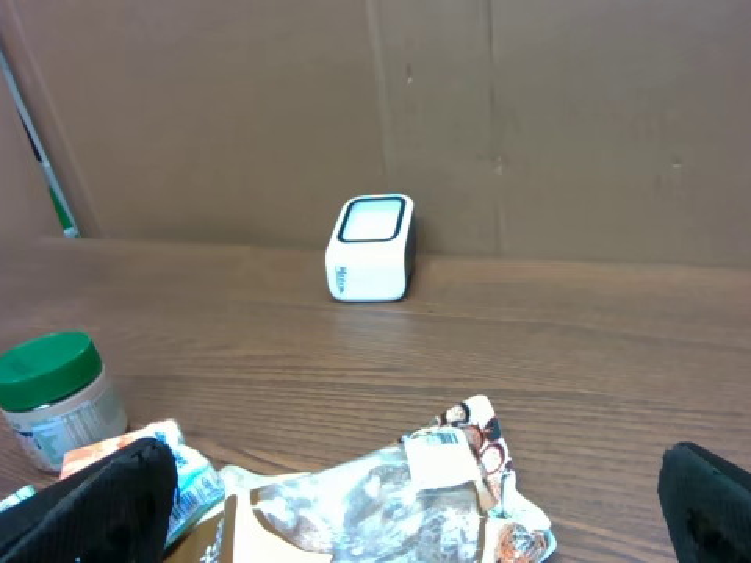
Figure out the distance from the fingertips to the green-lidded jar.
14.0 inches

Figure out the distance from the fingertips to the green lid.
14.2 inches

